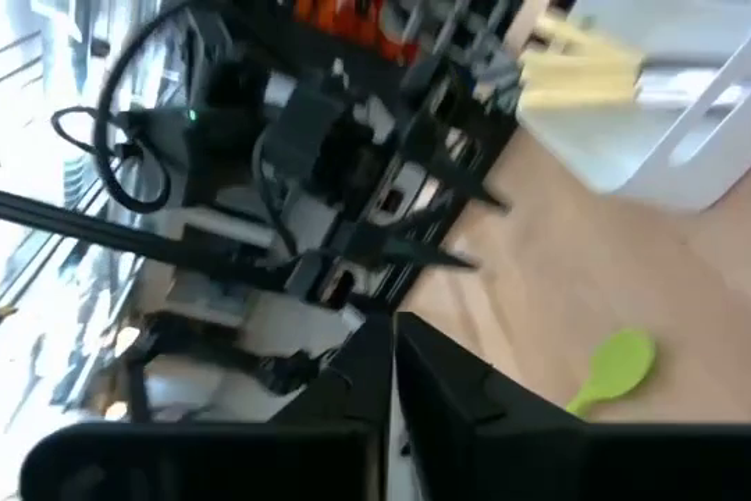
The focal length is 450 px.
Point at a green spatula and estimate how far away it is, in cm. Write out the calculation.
Position in the image: (623, 356)
Edges: (593, 355), (625, 393)
Apparent span = sqrt((625 - 593)^2 + (393 - 355)^2) = 50 px
Real span ≈ 3.7 cm
Distance from the camera = focal length * real span / apparent span = 450 * 3.7 / 50 = 33.3 cm
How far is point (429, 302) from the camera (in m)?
0.71
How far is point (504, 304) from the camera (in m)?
0.52
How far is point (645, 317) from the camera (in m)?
0.35
